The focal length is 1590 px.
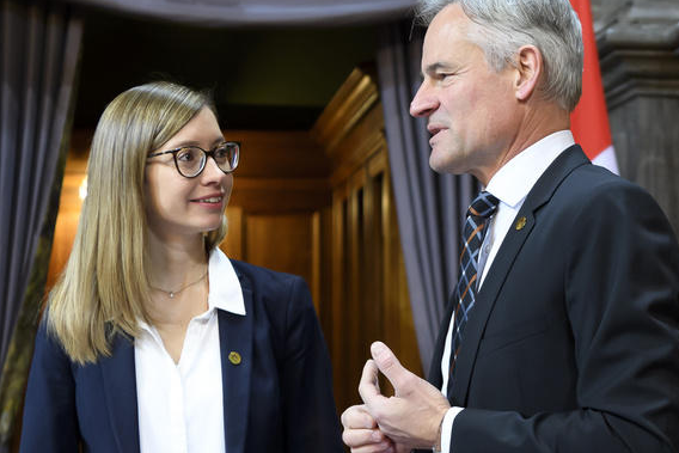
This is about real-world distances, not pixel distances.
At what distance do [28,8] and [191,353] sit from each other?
9.72 feet

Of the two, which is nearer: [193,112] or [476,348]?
[476,348]

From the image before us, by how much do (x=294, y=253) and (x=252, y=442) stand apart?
7845 mm

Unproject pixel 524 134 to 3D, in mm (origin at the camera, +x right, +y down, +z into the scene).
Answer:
(221, -110, 1899)

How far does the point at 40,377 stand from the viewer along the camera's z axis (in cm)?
243

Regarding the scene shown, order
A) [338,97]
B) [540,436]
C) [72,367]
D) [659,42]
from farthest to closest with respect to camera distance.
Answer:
[338,97], [659,42], [72,367], [540,436]

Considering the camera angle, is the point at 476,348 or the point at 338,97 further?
the point at 338,97

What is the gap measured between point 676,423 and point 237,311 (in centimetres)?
88

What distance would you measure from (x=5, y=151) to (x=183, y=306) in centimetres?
266

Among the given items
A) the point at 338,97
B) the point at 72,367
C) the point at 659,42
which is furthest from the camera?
the point at 338,97

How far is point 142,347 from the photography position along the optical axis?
7.81 ft

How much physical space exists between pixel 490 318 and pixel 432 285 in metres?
3.42

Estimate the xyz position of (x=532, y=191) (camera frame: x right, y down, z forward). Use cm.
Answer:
(22, -4, 185)

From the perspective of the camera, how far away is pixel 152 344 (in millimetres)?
2384

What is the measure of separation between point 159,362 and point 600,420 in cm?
90

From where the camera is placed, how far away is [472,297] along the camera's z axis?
1875 millimetres

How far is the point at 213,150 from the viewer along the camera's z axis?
243cm

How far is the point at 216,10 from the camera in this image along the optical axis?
5.00 meters

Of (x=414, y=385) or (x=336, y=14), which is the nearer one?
(x=414, y=385)

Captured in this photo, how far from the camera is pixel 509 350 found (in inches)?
69.5

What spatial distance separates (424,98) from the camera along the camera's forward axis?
6.35ft

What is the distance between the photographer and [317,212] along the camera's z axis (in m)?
10.1

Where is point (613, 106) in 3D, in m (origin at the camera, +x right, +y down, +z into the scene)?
(0.81, -0.36, 4.69)
